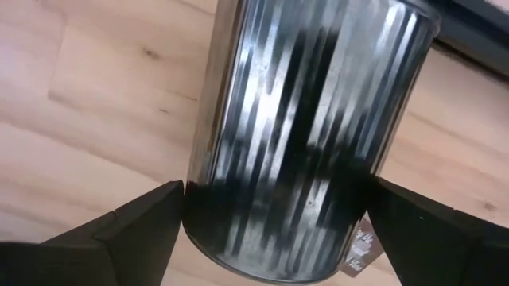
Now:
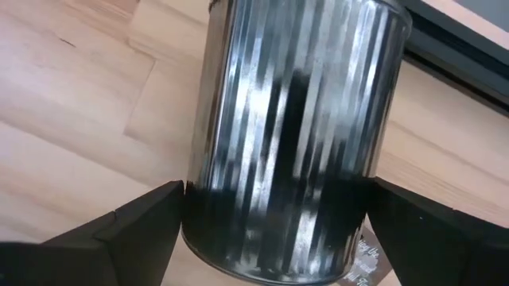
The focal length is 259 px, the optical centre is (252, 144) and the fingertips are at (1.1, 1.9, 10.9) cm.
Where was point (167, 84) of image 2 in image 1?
[87, 41]
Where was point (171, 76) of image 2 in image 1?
[89, 31]
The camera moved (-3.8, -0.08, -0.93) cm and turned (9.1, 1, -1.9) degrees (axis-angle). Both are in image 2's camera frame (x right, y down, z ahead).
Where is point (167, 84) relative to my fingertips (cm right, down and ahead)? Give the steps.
Same point in image 1: (87, 41)
Lens distortion: small
With the camera's turn undone = (87, 41) rotated by (-9.1, -1, 1.9) degrees = (92, 80)
Parallax in x = 92 - 167 = -75 px
Pixels from centre = 92 - 252 = -160 px
Depth = (focal length * move right - pixels from centre * move ahead) / parallax = (259 * (-3.8) - (-160) * (-0.93)) / (-75) = (-984.2 - 148.8) / (-75) = -1133 / (-75) = 15.1 cm
Right of the camera = (x - centre x) * depth / focal length = (167 - 252) * 15.1 / 259 = -5.0 cm
Down from the camera = (y - centre y) * depth / focal length = (84 - 144) * 15.1 / 259 = -3.5 cm
From the fingertips = (right, down, depth) - fingertips = (-5.0, -3.5, 15.1) - (1.1, 1.9, 10.9) = (-6.1, -5.4, 4.2) cm
Between the fingers? no
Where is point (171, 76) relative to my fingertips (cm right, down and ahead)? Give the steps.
Same point in image 1: (89, 31)
Lens distortion: small
With the camera's turn undone = (89, 31) rotated by (-9.1, -1, 1.9) degrees = (95, 71)
Parallax in x = 95 - 171 = -76 px
Pixels from centre = 95 - 252 = -157 px
Depth = (focal length * move right - pixels from centre * move ahead) / parallax = (259 * (-3.8) - (-157) * (-0.93)) / (-76) = (-984.2 - 146.01) / (-76) = -1130.21 / (-76) = 14.9 cm
Right of the camera = (x - centre x) * depth / focal length = (171 - 252) * 14.9 / 259 = -4.7 cm
Down from the camera = (y - centre y) * depth / focal length = (76 - 144) * 14.9 / 259 = -3.9 cm
From the fingertips = (right, down, depth) - fingertips = (-4.7, -3.9, 14.9) - (1.1, 1.9, 10.9) = (-5.8, -5.8, 4.0) cm
Between the fingers? no
